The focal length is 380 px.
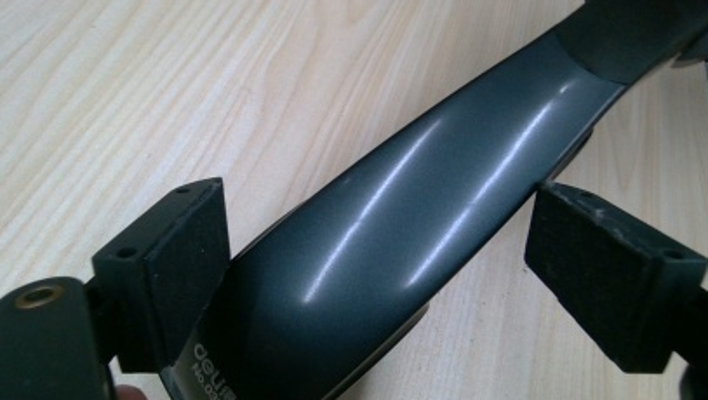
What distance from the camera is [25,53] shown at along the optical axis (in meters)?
0.179

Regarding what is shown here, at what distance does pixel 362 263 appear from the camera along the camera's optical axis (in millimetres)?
90

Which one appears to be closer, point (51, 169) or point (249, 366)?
point (249, 366)

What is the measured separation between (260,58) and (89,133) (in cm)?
8.9

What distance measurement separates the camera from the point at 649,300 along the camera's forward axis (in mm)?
67

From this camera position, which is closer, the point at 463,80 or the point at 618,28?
the point at 618,28

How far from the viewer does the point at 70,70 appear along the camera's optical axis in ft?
0.588

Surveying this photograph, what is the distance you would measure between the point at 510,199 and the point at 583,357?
10.7cm

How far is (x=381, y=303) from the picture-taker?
0.092m

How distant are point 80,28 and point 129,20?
0.076ft

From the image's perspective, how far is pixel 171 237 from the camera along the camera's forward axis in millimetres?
73

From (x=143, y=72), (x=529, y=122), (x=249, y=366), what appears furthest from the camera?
(x=143, y=72)

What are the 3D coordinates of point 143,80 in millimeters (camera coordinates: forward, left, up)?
(184, 103, 58)

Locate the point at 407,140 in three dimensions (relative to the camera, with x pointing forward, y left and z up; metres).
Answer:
(0.103, -0.015, 0.016)

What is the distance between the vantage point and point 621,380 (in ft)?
0.525

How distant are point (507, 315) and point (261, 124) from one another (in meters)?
0.143

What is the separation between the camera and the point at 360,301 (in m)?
0.088

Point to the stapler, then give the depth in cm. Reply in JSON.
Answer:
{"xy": [395, 220], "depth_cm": 9.4}
